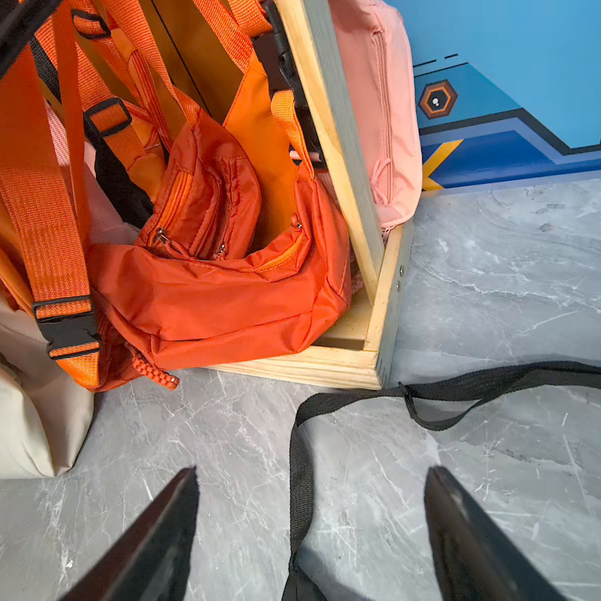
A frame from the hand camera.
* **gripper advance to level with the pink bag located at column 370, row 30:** 33 centimetres
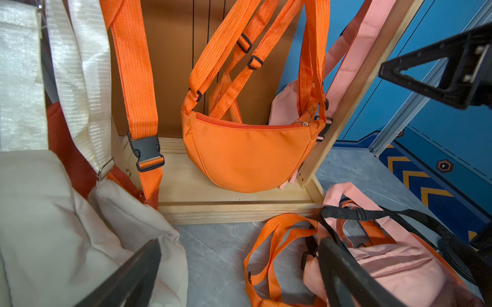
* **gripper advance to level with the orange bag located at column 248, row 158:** 28 centimetres
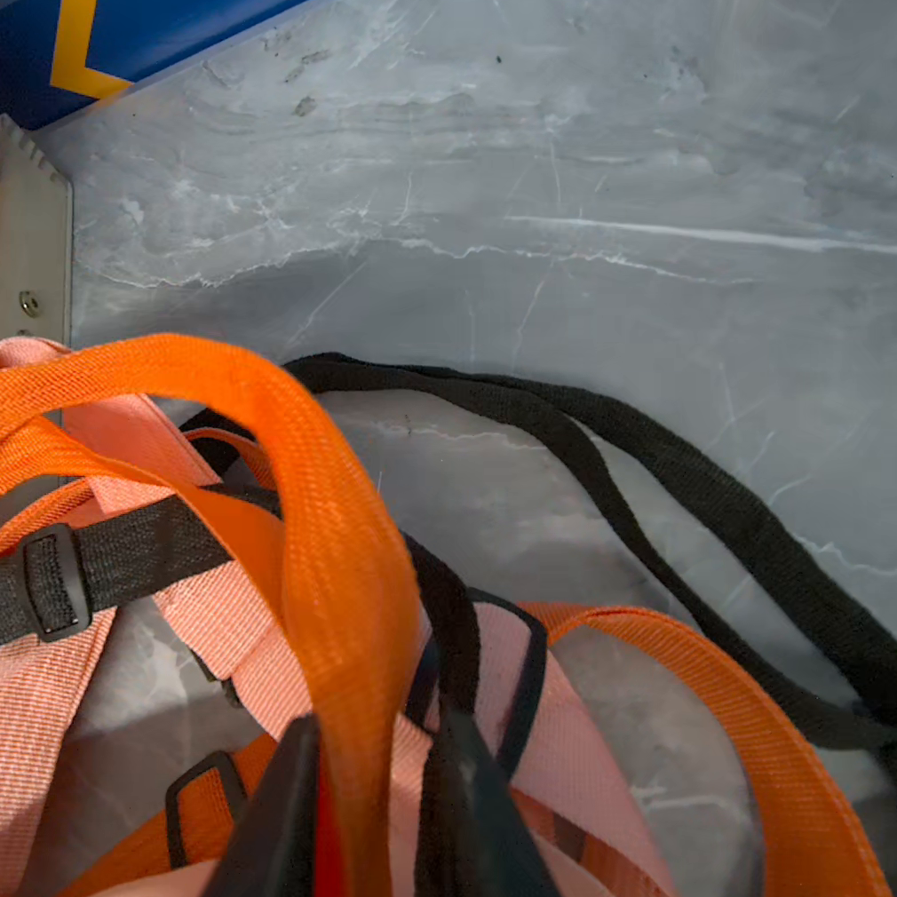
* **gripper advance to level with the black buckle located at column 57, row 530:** 8 centimetres
